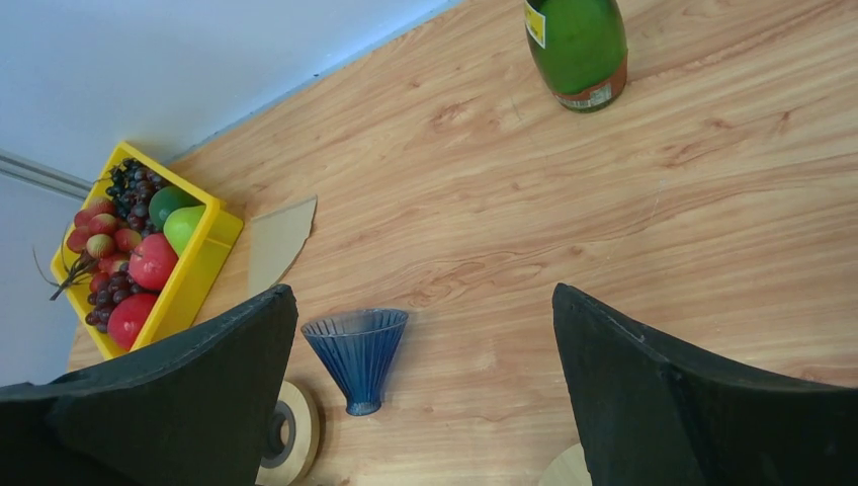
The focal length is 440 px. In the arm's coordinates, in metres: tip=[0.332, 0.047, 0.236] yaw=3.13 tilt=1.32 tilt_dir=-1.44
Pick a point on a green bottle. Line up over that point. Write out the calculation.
Green bottle: pixel (576, 32)
Where the gripper would land: (566, 364)
Offset right in the picture ≈ 0.059 m
Offset up in the picture ≈ 0.209 m
Picture right, in the arm's axes = (cos(yaw), sin(yaw)) = (cos(3.13), sin(3.13)) = (-1.000, 0.012)
Picture up, in the arm's axes = (-sin(yaw), cos(yaw)) = (-0.012, -1.000)
Move = offset right × picture right + offset up × picture up = 0.059 × (-1.000, 0.012) + 0.209 × (-0.012, -1.000) = (-0.062, -0.208) m
Goal = tip + move = (0.332, 0.047) + (-0.062, -0.208) = (0.270, -0.161) m
Distance to move = √((-0.062)² + (-0.208)²) = 0.217 m
Lined up before moving (within 0.02 m)? 0.217 ≥ 0.02, so no
